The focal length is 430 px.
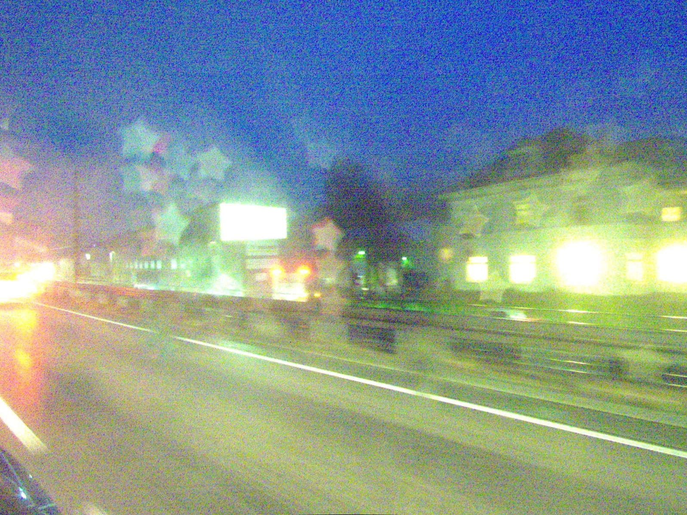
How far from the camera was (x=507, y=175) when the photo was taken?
33453 mm

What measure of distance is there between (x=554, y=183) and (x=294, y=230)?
21.3 meters

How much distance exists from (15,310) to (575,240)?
102 feet

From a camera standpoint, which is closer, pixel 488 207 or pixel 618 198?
pixel 618 198

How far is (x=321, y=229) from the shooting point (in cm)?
4754

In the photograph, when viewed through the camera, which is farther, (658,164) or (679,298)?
(658,164)

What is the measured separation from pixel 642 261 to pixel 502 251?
9372 millimetres

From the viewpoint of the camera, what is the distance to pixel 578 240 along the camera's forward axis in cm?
2926

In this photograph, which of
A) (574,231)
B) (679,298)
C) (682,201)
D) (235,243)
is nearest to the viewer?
(679,298)

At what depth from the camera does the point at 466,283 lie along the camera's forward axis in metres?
36.9

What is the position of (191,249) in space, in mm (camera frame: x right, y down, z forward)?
(-24514, -1227, 69512)

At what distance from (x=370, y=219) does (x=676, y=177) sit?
27.5 meters

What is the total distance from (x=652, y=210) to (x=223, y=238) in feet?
159

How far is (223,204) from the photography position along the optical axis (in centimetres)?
6174

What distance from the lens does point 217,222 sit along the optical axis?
60.3 m

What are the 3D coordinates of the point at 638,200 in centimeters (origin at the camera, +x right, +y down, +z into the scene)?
(2062, -390, 2953)

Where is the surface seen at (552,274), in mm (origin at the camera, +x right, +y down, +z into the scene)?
(15233, 1193, 30871)

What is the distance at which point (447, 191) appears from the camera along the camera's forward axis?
123 ft

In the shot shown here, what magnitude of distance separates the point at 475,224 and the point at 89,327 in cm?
2799

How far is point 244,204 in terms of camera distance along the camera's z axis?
63105mm

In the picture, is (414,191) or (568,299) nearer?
(568,299)

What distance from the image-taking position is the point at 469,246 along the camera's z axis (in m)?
33.4

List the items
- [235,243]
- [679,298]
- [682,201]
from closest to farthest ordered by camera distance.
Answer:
[679,298], [682,201], [235,243]
